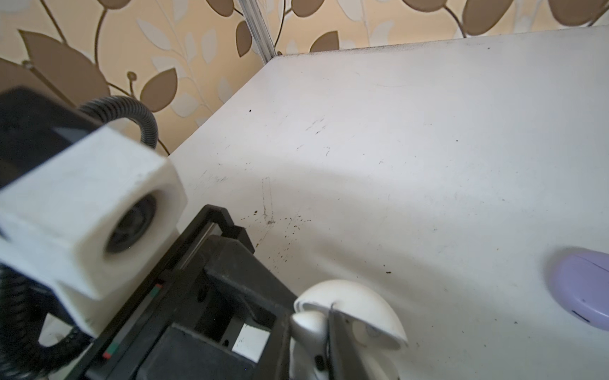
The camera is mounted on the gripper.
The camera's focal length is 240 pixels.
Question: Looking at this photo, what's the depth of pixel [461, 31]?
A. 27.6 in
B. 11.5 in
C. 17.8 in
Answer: C.

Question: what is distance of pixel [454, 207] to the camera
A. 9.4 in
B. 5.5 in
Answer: A.

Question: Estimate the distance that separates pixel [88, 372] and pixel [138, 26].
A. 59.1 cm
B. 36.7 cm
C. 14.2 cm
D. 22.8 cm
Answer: A.

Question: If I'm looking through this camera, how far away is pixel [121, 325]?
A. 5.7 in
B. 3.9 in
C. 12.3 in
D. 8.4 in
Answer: B.

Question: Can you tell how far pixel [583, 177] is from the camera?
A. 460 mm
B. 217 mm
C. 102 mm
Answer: B.

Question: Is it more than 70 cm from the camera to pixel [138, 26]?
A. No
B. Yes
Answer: A.

